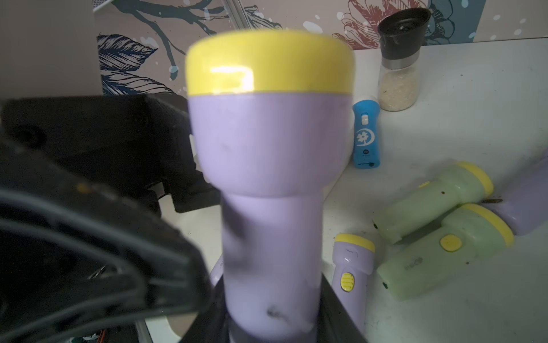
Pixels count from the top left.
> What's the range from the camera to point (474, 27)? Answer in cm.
37.5 cm, roughly.
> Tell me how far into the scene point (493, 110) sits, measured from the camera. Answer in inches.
Looks like 11.0 in.
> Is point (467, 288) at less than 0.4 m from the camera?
Yep
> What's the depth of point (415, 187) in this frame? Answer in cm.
Somewhere near 26.6 cm.
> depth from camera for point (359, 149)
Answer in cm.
29.9 cm or so.
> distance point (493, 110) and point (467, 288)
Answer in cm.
Looks like 24.6 cm.
